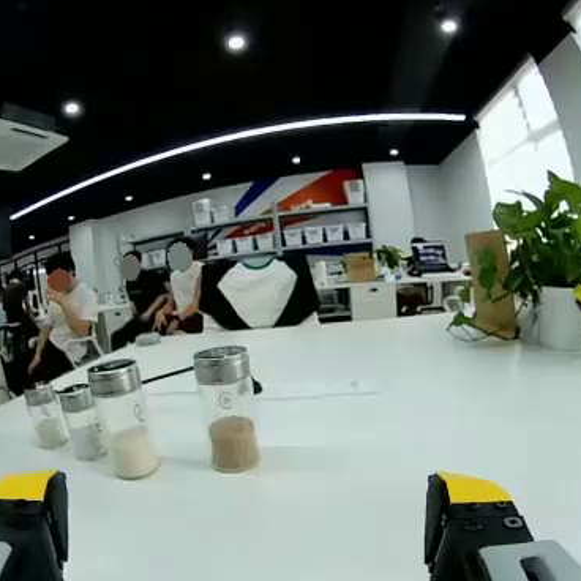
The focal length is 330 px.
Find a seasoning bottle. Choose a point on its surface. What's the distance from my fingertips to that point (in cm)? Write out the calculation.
Where the fingertips would meet: pixel (274, 463), depth ≈ 12.8 cm
Seasoning bottle: pixel (223, 374), depth ≈ 30.3 cm
Forward = object depth − fingertip depth = 30.3 − 12.8 = 17.5 cm
Right of the fingertips ≈ -3.3 cm
Down from the fingertips ≈ -1.2 cm
Distance = √(forward² + right² + down²) = √(17.5² + (-3.3)² + (-1.2)²) = 17.8 cm
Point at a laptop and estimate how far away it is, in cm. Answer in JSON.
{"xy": [427, 253], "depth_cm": 277.7}
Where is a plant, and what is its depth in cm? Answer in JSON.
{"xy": [387, 256], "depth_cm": 291.1}
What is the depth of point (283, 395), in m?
0.503
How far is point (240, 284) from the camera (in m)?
1.328
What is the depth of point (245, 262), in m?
1.361
